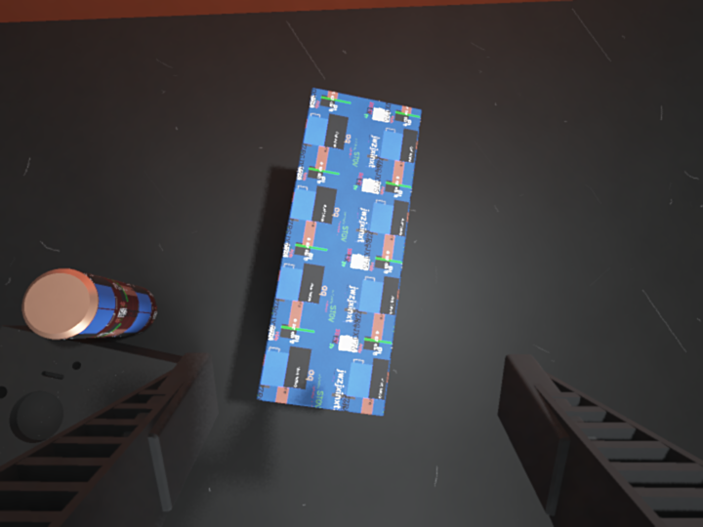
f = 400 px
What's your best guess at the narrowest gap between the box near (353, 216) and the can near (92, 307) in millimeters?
133 millimeters
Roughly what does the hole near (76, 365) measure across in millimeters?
8 millimeters
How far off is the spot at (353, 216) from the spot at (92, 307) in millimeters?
209 millimeters
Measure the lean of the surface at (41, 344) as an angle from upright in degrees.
90°
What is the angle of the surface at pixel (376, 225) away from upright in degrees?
90°
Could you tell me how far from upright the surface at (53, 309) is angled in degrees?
90°
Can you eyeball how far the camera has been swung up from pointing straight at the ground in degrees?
11°
